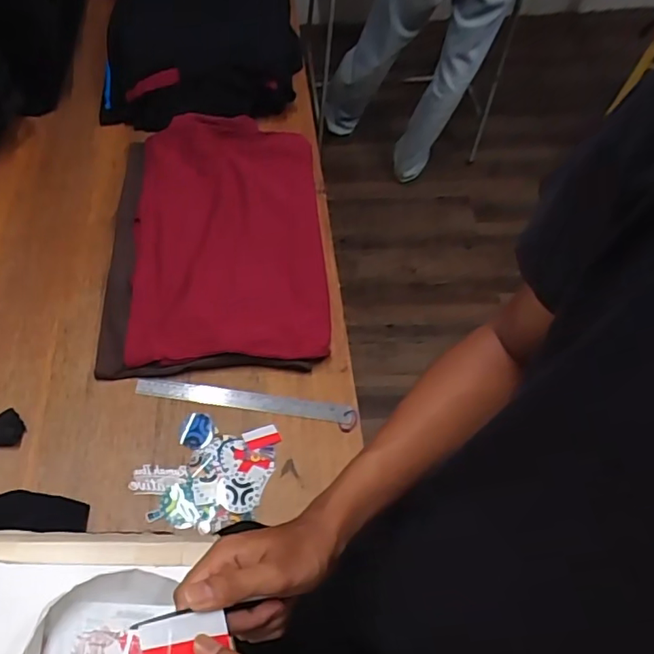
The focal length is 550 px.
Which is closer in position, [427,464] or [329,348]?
[427,464]

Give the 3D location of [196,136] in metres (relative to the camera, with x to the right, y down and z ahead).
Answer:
(-0.259, -0.363, 1.053)

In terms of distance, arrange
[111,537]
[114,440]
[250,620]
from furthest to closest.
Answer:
[114,440] > [111,537] > [250,620]

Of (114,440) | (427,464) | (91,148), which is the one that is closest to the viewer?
(427,464)

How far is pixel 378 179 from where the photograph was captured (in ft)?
7.688

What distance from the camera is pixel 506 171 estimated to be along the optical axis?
2.377m

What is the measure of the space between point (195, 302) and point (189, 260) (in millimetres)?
91

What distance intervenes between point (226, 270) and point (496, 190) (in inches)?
65.39

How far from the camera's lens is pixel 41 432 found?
2.424ft

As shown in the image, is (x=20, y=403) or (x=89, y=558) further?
(x=20, y=403)

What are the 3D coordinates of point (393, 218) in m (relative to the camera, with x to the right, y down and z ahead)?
(0.226, -0.404, 2.231)

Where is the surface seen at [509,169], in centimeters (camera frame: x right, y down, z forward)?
(66.4, -59.4, 237.7)

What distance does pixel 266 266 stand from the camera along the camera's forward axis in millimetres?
969

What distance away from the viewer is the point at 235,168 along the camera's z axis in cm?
106.3

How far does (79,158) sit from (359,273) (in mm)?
1118

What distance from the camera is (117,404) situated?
2.583ft

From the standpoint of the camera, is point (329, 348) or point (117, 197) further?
point (117, 197)

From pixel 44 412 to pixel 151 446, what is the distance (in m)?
0.176

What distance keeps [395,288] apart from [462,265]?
278 millimetres

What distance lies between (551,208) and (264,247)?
0.654 m

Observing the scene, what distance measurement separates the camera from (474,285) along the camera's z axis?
209.8cm

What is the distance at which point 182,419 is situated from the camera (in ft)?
2.578

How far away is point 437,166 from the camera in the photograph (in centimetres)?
240.7
